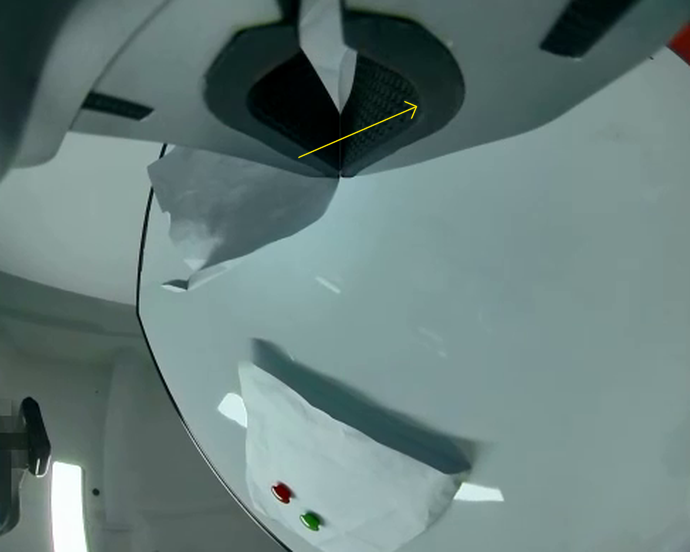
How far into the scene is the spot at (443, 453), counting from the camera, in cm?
The camera is 10.5 centimeters from the spot at (443, 453).
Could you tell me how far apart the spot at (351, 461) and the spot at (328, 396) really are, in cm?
5.4 centimeters
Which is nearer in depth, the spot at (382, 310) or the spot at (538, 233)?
Closer: the spot at (538, 233)
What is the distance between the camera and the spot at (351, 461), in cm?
I'd estimate 12.9 centimeters.
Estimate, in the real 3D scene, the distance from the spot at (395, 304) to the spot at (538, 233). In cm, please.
About 8.3 centimeters apart.
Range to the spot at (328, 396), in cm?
About 14.6 centimeters.
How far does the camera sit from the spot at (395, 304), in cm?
About 12.0 centimeters from the camera.
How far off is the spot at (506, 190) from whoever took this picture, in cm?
Maybe 8.7 centimeters.
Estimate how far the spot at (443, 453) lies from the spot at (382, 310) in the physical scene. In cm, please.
Close to 10.3 centimeters.
